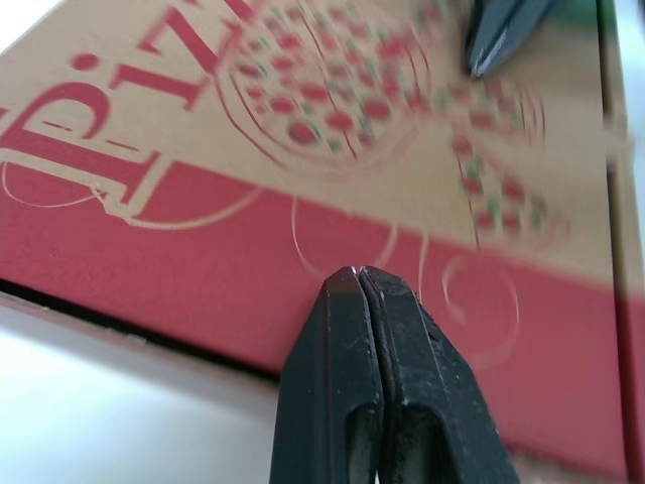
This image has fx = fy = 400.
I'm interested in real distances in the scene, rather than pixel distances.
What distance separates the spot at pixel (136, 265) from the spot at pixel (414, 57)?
approximately 11.8 cm
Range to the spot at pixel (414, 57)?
approximately 14.5 cm
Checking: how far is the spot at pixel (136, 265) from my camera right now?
approximately 9.6 cm
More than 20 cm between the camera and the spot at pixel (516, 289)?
nope
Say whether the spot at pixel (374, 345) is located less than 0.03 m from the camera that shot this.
nope
